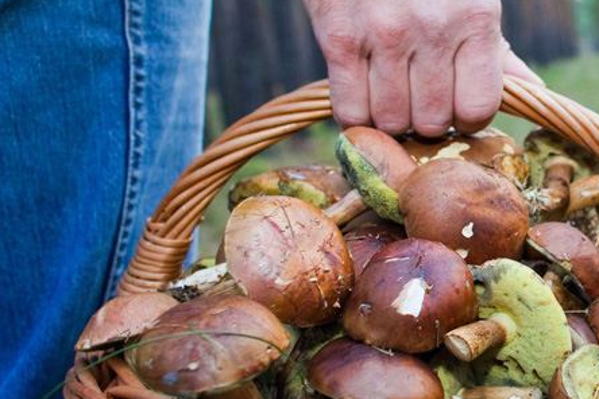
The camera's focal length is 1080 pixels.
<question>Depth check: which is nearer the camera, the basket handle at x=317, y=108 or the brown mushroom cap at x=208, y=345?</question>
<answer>It's the brown mushroom cap.</answer>
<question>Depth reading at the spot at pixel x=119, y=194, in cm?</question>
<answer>Roughly 69.9 cm.</answer>
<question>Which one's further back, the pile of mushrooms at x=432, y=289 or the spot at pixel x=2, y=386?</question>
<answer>It's the spot at pixel x=2, y=386.</answer>
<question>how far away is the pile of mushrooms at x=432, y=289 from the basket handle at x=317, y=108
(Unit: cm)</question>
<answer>Estimated: 15.8 cm.</answer>
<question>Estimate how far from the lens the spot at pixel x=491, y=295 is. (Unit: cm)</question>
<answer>It's roughly 58.6 cm from the lens.</answer>
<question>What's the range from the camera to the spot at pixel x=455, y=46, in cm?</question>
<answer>Roughly 60.5 cm from the viewpoint.</answer>
